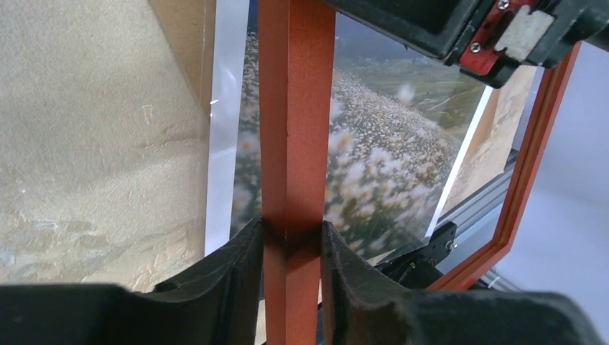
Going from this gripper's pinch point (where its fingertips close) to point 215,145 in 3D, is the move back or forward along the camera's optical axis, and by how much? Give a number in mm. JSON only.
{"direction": "forward", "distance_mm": 27}

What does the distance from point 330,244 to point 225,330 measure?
5.1cm

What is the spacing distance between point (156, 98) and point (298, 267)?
106 millimetres

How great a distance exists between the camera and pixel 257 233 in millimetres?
120

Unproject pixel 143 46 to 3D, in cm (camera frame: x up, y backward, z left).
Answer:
(5.7, -13.6, 7.4)

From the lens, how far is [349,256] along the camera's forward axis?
0.097 meters

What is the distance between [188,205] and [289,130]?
0.358ft

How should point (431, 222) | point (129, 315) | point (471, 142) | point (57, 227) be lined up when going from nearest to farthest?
point (129, 315) < point (57, 227) < point (471, 142) < point (431, 222)

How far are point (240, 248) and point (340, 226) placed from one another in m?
0.188

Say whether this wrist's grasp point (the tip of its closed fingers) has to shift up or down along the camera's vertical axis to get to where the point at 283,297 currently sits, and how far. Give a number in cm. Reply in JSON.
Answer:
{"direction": "down", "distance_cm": 3.3}

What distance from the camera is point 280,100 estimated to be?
10.4 cm

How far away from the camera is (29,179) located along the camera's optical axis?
13.5 centimetres

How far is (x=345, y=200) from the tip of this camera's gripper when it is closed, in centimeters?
12.5

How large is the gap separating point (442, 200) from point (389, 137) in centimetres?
17.1

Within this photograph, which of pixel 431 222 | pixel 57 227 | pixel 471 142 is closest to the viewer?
pixel 57 227

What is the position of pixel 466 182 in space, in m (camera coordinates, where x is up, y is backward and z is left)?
(-0.009, -0.410, -0.210)

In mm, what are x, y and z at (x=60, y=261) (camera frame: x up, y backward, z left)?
(-45, -159, 129)

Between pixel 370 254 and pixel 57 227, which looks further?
pixel 370 254

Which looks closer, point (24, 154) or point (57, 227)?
point (24, 154)

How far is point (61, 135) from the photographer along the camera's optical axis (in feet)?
0.441

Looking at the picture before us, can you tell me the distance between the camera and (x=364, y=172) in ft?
0.865

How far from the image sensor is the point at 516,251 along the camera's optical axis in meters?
0.606

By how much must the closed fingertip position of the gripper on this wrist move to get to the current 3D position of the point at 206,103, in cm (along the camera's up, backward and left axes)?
(6.2, -1.4, 4.6)

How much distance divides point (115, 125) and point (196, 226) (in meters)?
0.079

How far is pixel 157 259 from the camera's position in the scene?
192 millimetres

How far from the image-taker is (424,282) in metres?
0.384

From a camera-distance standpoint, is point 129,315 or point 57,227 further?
point 57,227
